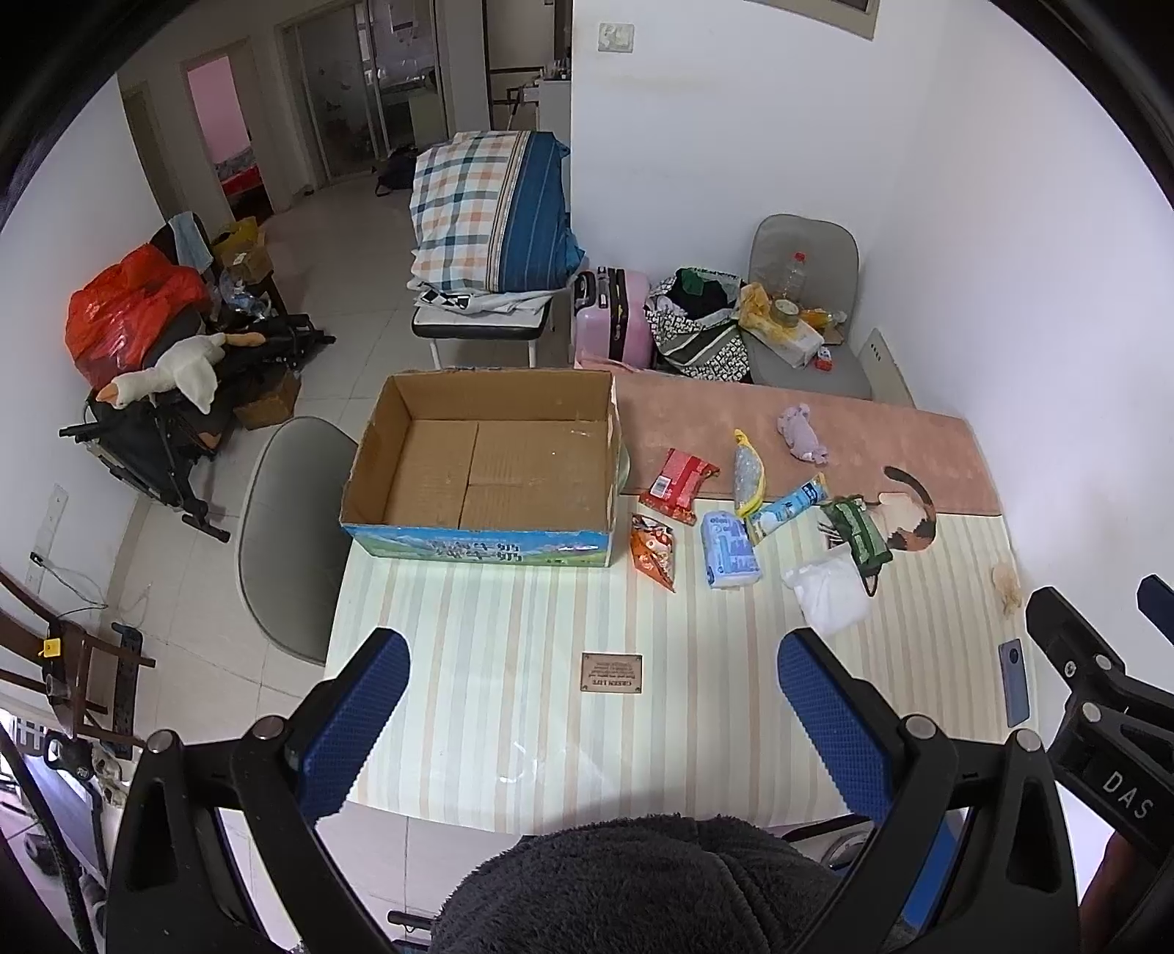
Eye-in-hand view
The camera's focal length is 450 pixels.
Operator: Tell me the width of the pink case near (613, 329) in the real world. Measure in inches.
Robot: 8.1 inches.
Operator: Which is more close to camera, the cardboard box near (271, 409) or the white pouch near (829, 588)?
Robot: The white pouch.
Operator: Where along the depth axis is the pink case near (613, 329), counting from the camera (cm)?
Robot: 126.0 centimeters.
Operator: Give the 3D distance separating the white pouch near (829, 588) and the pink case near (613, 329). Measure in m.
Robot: 0.985 meters.
